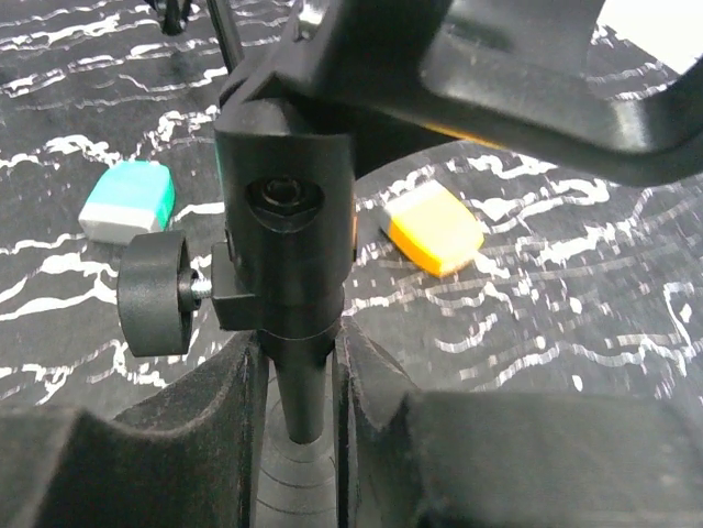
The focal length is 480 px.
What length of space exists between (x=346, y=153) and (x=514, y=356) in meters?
0.215

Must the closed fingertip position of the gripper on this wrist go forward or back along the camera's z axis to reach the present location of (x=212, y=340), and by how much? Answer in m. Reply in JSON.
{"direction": "forward", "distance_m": 0.099}

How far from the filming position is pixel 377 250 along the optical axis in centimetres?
29.2

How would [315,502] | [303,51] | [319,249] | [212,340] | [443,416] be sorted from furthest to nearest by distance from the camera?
1. [212,340]
2. [315,502]
3. [319,249]
4. [303,51]
5. [443,416]

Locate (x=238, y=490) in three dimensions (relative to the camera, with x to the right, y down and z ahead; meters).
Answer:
(-0.022, 0.045, 0.092)

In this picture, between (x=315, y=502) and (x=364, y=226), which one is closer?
(x=315, y=502)

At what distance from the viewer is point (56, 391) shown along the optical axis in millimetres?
224

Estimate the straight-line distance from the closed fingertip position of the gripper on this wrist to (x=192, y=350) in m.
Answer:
0.119

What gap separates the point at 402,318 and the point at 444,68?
0.709ft

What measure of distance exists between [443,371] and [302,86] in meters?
0.210

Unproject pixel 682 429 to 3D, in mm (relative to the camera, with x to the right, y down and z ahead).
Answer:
(23, 12, 34)

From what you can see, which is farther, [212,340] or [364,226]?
[364,226]

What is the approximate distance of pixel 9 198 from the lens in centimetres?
29.2

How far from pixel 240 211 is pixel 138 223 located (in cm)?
21.4

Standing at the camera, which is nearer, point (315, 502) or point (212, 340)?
point (315, 502)

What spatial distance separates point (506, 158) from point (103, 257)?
279 mm

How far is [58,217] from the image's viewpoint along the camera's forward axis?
286 millimetres

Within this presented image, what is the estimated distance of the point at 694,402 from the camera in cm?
25.1

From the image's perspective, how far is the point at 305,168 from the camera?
71mm

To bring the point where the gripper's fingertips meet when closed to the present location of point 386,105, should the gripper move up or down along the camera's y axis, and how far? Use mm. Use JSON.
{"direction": "up", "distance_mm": 38}

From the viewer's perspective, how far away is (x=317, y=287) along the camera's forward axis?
0.092m

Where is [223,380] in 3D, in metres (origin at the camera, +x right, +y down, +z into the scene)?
(-0.024, 0.022, 0.089)

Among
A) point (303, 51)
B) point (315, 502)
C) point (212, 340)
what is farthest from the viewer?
point (212, 340)

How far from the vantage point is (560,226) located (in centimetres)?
31.6

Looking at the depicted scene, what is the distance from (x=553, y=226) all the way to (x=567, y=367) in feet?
0.329

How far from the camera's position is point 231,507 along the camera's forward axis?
0.086m

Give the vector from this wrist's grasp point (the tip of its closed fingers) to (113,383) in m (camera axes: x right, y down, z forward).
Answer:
(-0.102, 0.040, 0.081)
